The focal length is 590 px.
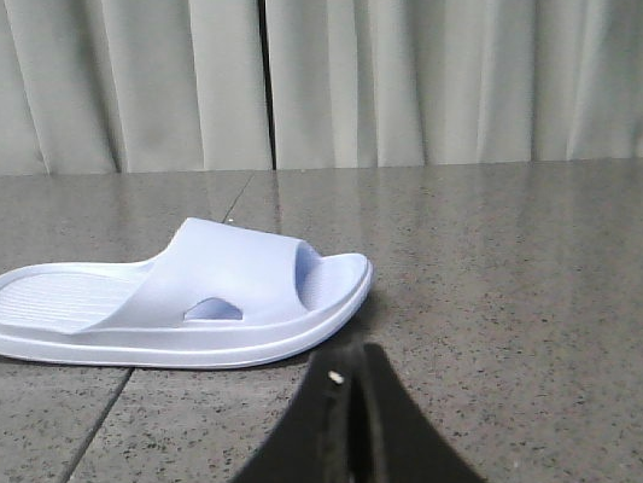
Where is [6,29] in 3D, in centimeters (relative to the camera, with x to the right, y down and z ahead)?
(-37.4, -25.2, 71.8)

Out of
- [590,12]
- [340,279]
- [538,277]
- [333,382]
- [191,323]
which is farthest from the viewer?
[590,12]

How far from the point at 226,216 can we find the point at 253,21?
0.870ft

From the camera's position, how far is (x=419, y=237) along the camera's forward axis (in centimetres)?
50.8

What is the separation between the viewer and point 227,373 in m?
0.323

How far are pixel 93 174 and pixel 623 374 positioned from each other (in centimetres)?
66.2

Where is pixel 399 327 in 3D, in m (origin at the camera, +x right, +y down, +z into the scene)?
(0.048, 0.052, 0.361)

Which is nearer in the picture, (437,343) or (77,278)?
(437,343)

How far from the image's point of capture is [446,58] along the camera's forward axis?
713 mm

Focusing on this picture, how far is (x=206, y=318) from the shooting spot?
325 millimetres

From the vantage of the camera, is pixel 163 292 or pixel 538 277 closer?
pixel 163 292

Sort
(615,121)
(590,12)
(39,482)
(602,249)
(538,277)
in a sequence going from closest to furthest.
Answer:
(39,482), (538,277), (602,249), (590,12), (615,121)

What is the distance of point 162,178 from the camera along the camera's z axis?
2.436 feet

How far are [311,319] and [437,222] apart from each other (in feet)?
0.812

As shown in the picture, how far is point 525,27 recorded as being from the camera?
0.685m

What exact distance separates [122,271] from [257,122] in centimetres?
38.9

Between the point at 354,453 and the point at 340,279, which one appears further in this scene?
the point at 340,279

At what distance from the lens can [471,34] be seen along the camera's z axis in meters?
0.693

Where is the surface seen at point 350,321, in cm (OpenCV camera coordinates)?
(1.8, 5.0, 37.2)

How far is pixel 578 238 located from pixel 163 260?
1.108 feet

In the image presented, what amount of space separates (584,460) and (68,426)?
23.3 cm

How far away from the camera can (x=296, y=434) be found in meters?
0.083

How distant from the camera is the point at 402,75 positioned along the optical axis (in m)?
0.703
